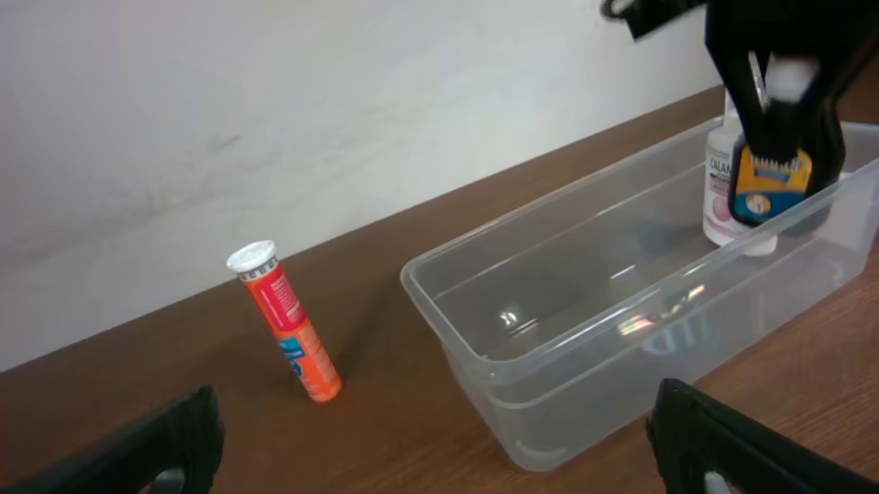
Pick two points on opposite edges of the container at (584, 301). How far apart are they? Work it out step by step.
Actual size ~ 15.3 cm
Edges: (617, 164), (727, 359)
Apparent size = sqrt((727 - 617)**2 + (359 - 164)**2) = 224 px
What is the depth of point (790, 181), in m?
0.27
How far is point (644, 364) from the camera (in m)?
0.24
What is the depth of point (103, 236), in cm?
53.2
